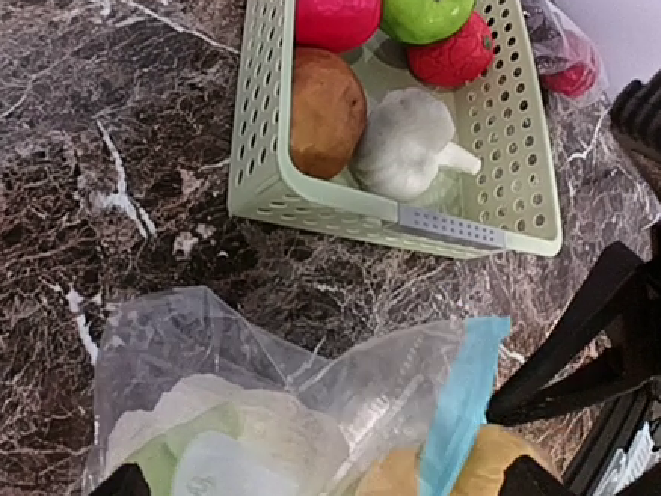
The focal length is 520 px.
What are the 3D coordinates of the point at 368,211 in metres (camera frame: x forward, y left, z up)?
(0.234, -0.017, 0.016)

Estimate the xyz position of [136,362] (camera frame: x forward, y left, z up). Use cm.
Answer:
(24.2, 9.6, -5.8)

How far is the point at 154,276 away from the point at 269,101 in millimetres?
107

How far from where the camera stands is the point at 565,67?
0.427 m

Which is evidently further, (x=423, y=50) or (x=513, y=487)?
(x=423, y=50)

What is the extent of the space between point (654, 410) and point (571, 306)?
49.0 cm

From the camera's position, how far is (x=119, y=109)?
264 mm

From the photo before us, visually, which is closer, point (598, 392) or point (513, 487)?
point (513, 487)

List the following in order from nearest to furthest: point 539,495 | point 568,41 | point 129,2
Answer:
point 539,495
point 129,2
point 568,41

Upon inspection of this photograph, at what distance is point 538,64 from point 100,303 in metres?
0.406

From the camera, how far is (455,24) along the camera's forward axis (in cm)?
32.3

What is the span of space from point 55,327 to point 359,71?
0.268 m

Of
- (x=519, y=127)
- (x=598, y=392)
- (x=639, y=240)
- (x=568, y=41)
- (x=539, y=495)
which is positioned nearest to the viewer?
(x=539, y=495)

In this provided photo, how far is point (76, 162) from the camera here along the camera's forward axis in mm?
245

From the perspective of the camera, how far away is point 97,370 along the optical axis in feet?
0.759

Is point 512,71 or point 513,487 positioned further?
point 512,71

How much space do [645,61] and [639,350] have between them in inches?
25.10

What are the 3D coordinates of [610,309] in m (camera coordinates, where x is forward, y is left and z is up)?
(0.164, -0.099, -0.023)

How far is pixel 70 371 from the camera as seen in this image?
224 millimetres

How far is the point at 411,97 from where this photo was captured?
30.5 cm

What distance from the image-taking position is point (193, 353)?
10.20 inches

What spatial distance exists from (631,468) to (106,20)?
629mm

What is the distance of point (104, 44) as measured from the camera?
0.265m
